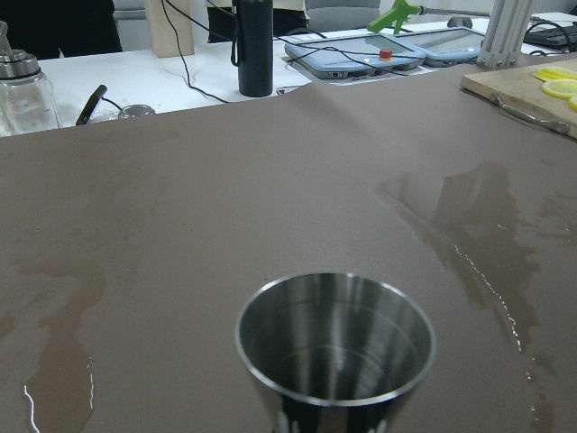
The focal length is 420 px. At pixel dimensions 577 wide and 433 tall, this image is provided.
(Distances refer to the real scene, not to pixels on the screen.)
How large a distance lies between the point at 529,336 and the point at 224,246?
216mm

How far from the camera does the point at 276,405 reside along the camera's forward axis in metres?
0.146

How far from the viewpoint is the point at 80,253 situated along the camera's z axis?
31.1 cm

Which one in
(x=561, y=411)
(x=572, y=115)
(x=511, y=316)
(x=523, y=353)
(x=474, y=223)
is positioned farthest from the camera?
(x=572, y=115)

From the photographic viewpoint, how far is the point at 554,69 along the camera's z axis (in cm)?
63.0

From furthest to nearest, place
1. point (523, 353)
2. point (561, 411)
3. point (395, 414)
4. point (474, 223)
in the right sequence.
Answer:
point (474, 223), point (523, 353), point (561, 411), point (395, 414)

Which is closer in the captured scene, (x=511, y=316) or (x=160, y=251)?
(x=511, y=316)

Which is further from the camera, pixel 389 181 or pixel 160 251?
pixel 389 181

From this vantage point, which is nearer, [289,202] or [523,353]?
[523,353]

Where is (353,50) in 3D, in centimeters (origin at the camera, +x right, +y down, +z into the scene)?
(16.1, -41.8, 103.9)

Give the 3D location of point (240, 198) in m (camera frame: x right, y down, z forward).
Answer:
(-0.043, -0.018, 0.374)

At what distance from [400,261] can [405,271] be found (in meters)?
0.011

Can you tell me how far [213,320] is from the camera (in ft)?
0.867

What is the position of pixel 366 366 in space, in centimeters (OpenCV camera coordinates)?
(3.6, 6.9, 19.5)

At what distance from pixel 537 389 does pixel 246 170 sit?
294 mm

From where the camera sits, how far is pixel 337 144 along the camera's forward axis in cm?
46.4

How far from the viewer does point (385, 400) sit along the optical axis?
137mm

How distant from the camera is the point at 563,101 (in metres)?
0.543

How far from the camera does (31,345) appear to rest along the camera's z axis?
0.246m

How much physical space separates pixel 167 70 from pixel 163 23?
12.9 centimetres

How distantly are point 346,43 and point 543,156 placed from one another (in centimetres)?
74.8

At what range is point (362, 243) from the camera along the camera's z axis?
0.329m

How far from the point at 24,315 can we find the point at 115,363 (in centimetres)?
7.6
